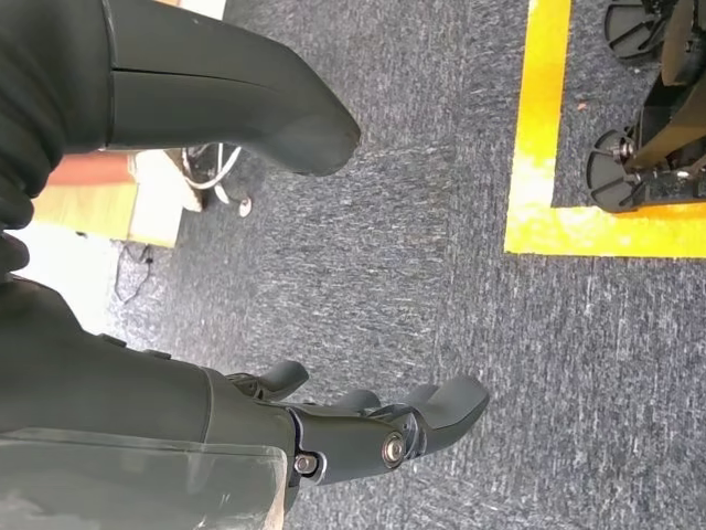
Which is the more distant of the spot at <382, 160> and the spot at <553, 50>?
the spot at <382, 160>
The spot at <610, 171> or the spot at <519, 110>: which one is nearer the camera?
the spot at <610, 171>
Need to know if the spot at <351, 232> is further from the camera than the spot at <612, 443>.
yes
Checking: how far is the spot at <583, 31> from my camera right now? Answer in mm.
about 699 mm
